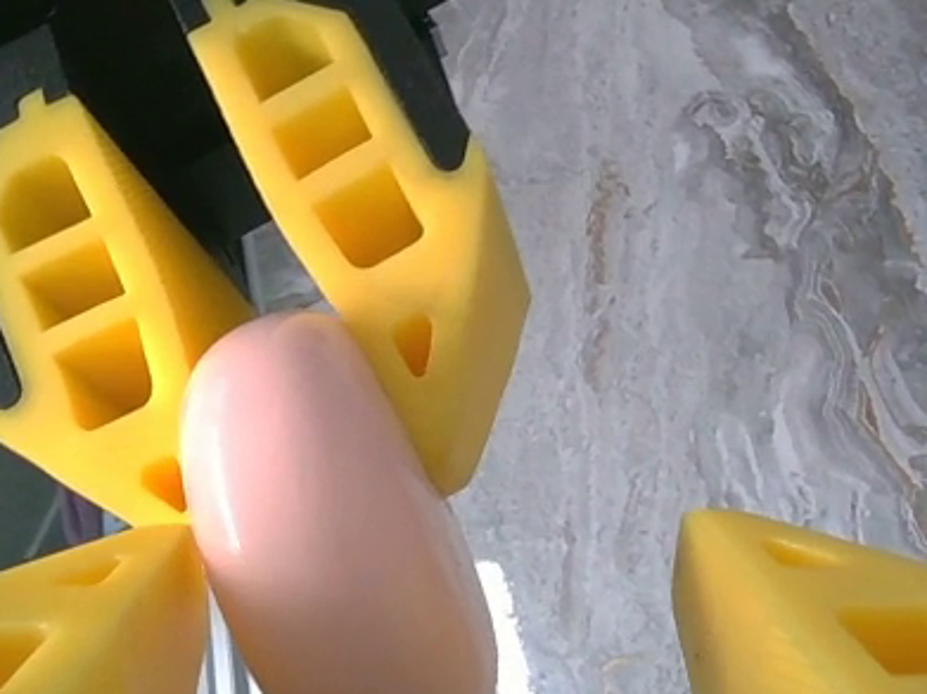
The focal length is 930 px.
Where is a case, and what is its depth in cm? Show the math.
Pixel: (342, 553)
Edges: (220, 603), (440, 493)
Size in pixels = √((440 - 220)² + (603 - 493)²) = 246 px
Real size ≈ 2.3 cm
Depth = focal length × real size / size in pixels = 930 × 2.3 / 246 = 8.7 cm
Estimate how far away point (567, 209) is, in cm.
47.7
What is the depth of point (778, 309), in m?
0.391
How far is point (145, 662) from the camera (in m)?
0.077
